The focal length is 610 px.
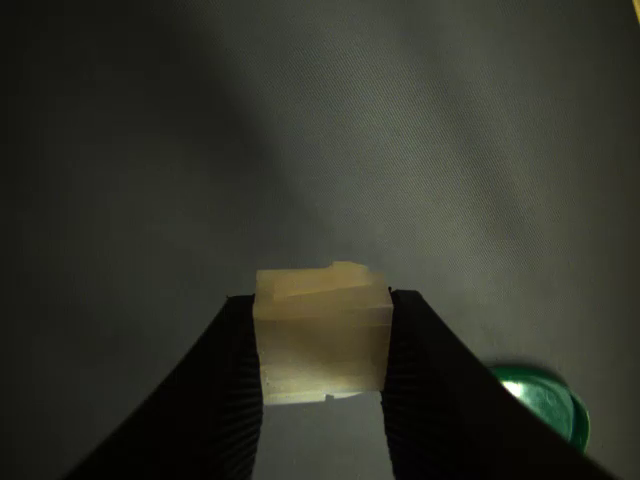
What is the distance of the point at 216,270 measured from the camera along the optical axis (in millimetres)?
210

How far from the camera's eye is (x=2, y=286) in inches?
7.98

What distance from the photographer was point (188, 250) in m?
0.205

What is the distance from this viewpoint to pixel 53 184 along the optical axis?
7.52 inches

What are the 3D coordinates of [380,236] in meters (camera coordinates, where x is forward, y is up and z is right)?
(0.214, 0.001, 0.021)

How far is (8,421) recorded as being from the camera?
0.743 feet

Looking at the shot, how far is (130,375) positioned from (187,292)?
1.63 inches

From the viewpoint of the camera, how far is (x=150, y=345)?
8.63 inches

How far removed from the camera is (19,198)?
0.628ft

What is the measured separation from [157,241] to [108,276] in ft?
0.070

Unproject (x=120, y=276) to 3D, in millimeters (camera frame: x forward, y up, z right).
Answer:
(206, -12, -68)

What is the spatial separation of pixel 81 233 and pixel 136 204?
0.066 ft

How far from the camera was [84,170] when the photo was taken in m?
0.191

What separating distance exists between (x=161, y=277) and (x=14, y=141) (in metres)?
0.061

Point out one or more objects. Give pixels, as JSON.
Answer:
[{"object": "white terminal", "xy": [322, 335]}]
